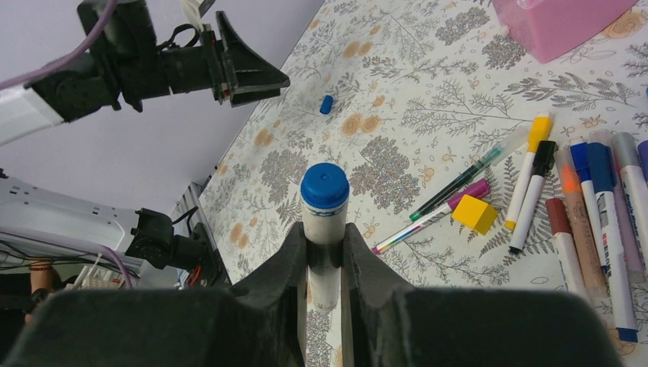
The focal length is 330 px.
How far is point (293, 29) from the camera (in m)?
0.881
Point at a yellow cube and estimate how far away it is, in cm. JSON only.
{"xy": [475, 213], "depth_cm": 29.4}
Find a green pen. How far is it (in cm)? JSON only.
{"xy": [513, 141], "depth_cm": 31.7}
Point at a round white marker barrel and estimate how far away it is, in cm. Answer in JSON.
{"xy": [325, 183], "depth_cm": 10.1}
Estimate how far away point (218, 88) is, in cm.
43.8
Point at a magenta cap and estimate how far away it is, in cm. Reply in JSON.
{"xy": [477, 190], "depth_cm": 31.7}
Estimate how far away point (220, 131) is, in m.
0.903
